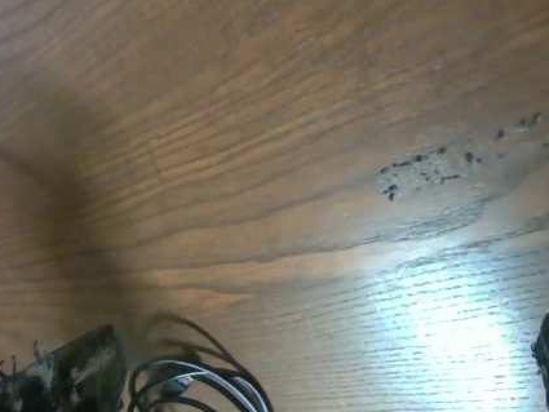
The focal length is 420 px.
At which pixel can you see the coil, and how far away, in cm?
[213,391], 31.0 cm

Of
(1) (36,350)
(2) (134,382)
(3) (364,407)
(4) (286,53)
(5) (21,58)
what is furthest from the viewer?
(1) (36,350)

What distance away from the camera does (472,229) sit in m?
0.185

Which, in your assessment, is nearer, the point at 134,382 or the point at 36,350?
the point at 134,382

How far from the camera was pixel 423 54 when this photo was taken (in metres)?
0.172

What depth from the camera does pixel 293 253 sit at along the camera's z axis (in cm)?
23.7

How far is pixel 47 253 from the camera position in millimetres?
346

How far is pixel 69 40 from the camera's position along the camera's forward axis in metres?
0.263

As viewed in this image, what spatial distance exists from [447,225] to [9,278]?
36.7cm

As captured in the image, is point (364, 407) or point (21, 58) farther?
point (21, 58)

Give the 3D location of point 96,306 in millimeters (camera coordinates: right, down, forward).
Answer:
(-137, 78, 339)

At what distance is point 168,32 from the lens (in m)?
0.229

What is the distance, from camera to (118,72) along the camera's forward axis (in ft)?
0.831

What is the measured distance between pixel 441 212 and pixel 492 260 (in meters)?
0.033

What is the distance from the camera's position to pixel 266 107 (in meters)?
0.215

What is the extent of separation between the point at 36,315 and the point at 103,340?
34.3 centimetres

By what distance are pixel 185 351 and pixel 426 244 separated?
0.644 ft

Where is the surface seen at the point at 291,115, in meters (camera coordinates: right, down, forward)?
(0.009, -0.045, 0.210)

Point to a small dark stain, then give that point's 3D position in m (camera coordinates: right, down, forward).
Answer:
(469, 158), at (0.086, -0.021, 0.176)
